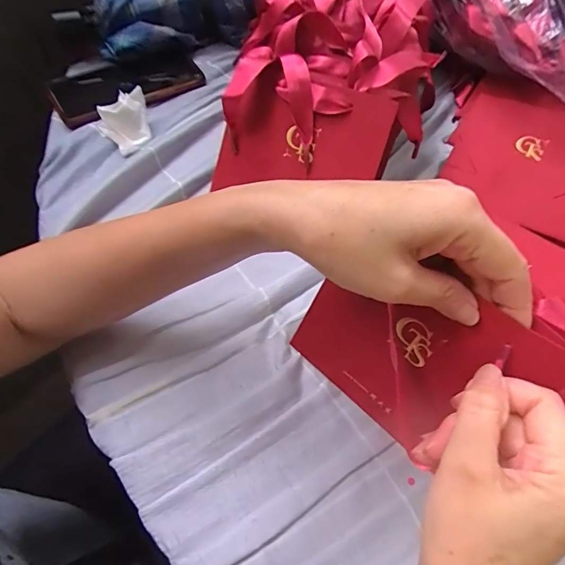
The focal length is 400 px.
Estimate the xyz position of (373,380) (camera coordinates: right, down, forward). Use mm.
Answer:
(63, 68, 282)

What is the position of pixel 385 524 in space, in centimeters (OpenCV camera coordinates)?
(6.8, 16.0, 26.7)

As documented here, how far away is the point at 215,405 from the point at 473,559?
18.6cm

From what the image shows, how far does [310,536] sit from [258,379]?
0.352 ft

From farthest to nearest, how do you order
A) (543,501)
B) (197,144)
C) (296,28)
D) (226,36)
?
(226,36) > (197,144) > (296,28) > (543,501)

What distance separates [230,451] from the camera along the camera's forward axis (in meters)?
0.281

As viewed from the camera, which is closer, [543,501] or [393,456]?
[543,501]

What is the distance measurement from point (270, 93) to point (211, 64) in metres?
0.201

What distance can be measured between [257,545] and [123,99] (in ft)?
1.314

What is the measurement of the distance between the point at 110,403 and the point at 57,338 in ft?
0.195

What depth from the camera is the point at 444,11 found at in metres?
0.442

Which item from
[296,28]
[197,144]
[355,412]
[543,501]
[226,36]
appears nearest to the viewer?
[543,501]

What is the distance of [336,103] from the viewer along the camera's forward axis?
1.112 ft

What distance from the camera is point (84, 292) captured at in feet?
0.810

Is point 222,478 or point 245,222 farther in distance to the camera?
point 222,478

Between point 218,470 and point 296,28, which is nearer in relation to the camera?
point 218,470

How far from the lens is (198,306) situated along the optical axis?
1.113 feet

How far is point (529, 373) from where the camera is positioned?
0.202 metres

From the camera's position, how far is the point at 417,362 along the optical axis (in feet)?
0.808

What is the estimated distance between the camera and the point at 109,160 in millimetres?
409

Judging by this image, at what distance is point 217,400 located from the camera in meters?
0.300

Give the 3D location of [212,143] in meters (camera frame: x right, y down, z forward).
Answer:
(-0.077, -0.152, 0.440)

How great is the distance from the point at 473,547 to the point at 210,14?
557 millimetres
